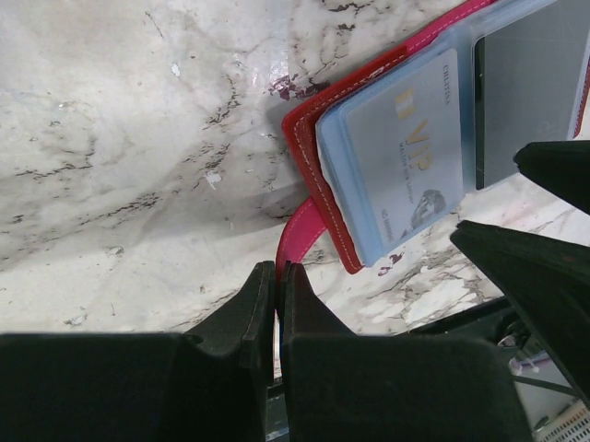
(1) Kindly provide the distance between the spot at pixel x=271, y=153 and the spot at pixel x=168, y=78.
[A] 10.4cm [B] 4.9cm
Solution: [B] 4.9cm
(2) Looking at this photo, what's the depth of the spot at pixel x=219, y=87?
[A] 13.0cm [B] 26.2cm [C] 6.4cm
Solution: [A] 13.0cm
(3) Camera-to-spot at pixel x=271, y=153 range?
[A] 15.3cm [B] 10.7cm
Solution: [A] 15.3cm
